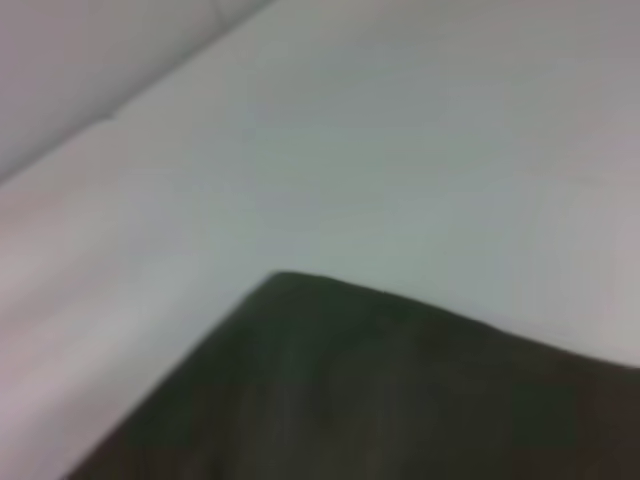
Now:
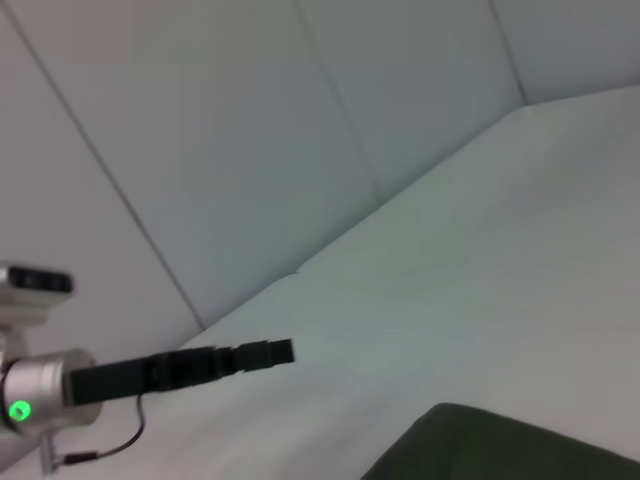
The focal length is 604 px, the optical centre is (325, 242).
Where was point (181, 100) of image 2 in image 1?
out of view
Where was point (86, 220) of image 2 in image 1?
out of view
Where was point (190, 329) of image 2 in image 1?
out of view
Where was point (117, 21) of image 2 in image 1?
out of view
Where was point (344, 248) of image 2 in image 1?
[178, 89]
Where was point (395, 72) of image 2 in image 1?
out of view
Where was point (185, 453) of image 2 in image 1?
out of view
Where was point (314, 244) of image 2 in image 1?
[141, 85]
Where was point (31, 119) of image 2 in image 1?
out of view
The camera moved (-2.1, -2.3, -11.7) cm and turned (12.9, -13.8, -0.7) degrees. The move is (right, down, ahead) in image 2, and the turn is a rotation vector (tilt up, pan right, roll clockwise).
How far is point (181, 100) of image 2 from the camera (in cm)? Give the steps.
Match in image 1: out of view, so can't triangulate
Estimated depth ≈ 85.6 cm
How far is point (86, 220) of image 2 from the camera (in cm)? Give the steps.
Match in image 1: out of view, so can't triangulate
Estimated depth ≈ 80.6 cm
